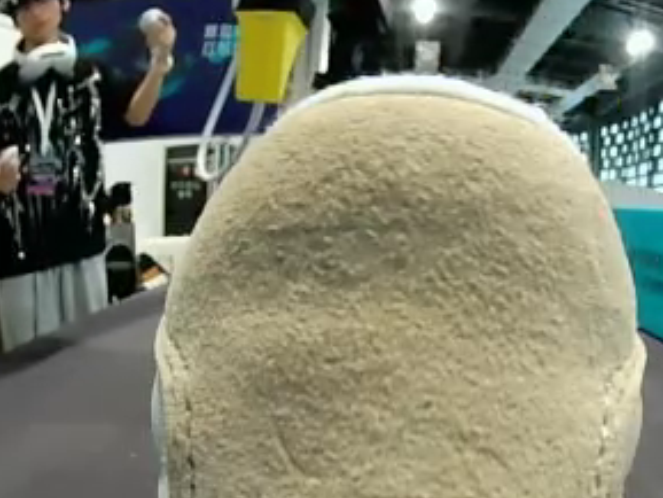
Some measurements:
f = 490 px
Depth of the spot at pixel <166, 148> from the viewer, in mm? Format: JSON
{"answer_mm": 4671}

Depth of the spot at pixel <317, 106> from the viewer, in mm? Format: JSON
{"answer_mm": 68}

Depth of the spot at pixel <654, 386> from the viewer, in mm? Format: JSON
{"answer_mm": 282}

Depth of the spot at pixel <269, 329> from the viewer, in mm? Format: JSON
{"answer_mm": 58}

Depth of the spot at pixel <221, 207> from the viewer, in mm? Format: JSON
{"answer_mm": 66}

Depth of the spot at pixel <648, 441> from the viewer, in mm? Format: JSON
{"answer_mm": 201}

